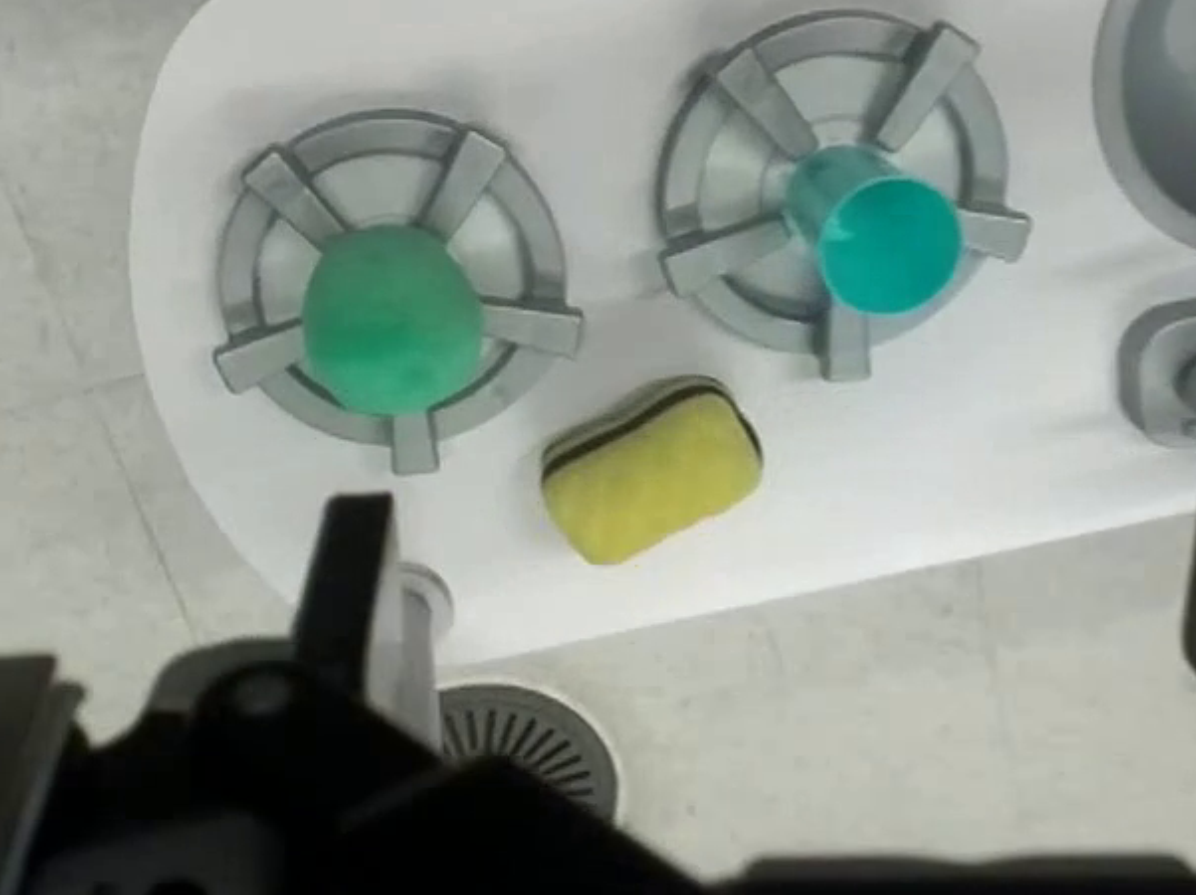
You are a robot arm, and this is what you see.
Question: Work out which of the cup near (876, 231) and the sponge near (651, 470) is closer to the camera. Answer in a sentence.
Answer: Of the cup near (876, 231) and the sponge near (651, 470), the one in front from the camera's view is the cup.

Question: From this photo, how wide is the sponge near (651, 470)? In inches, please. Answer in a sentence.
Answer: The sponge near (651, 470) is approximately 2.1 inches in width.

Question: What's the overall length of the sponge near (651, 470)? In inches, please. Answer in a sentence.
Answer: The maximum extent of the sponge near (651, 470) is roughly 3.3 inches.

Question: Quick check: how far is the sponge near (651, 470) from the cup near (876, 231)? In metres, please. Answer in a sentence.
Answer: The Euclidean distance from the sponge near (651, 470) to the cup near (876, 231) measures 0.137 metres.

